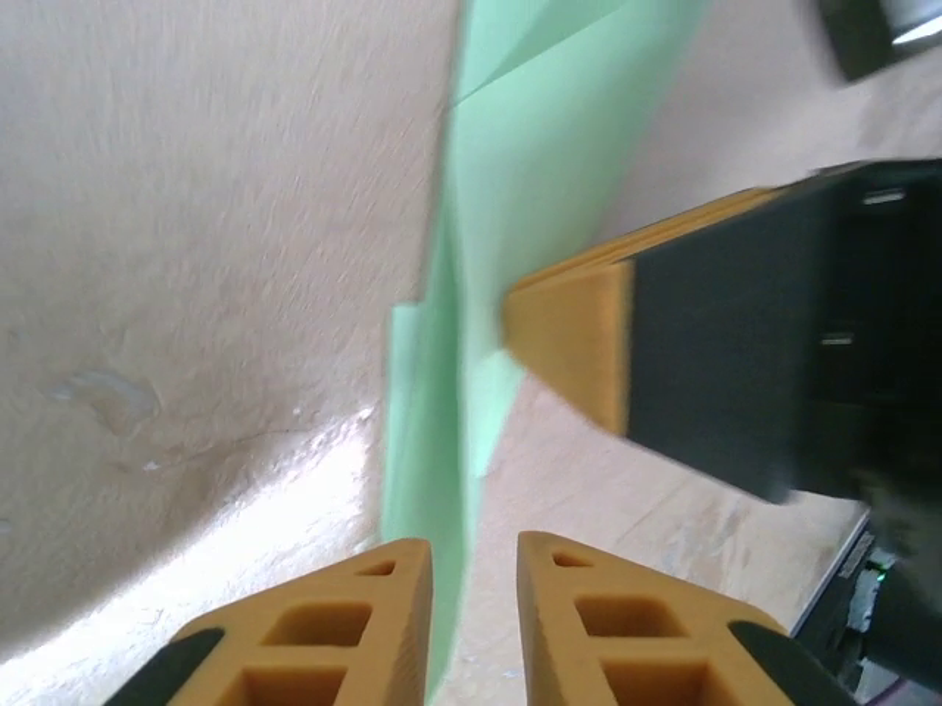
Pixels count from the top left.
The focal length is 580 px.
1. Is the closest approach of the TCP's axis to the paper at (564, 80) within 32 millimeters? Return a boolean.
False
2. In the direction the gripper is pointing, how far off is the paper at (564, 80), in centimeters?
9.4
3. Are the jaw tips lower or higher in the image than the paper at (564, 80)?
Lower
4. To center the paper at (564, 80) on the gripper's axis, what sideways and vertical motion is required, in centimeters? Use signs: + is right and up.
(2.4, 7.0)
